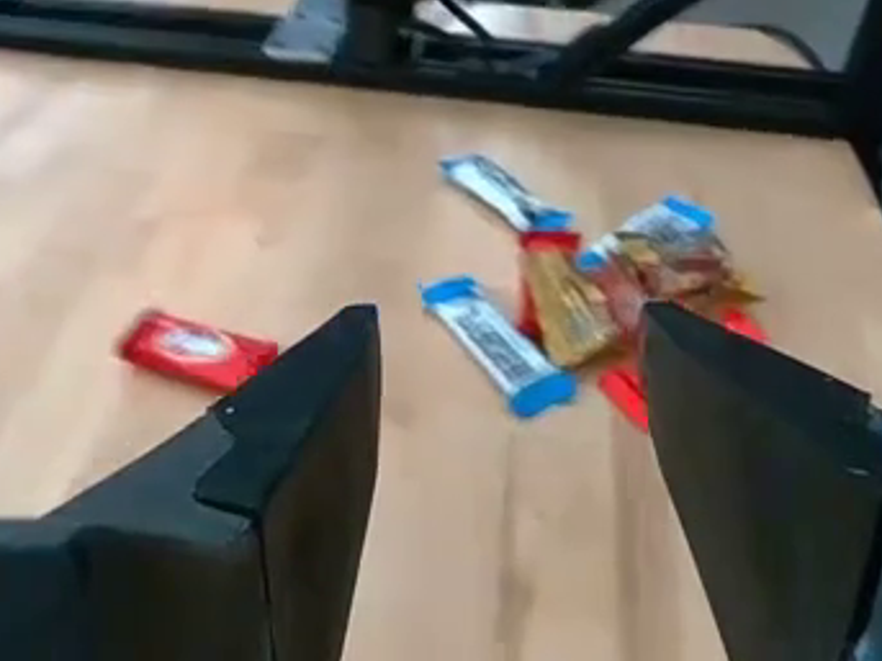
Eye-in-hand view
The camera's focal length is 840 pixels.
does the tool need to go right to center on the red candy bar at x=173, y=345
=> no
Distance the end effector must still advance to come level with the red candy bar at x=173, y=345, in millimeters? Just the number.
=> 265
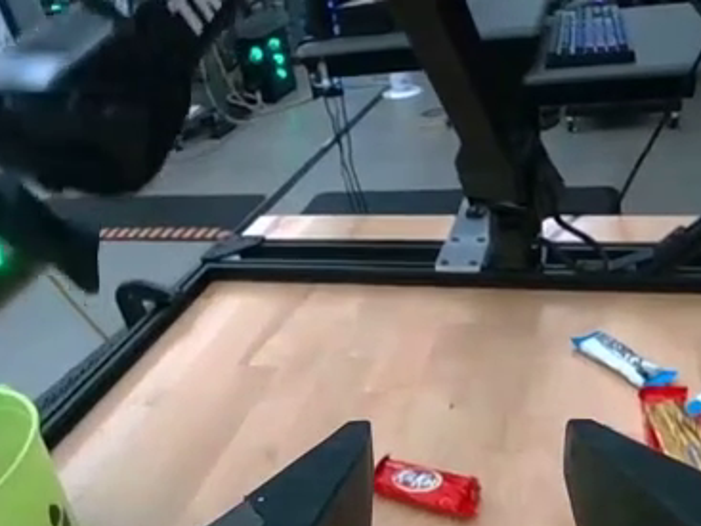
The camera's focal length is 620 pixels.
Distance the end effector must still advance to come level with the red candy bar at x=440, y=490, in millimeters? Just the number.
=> 278
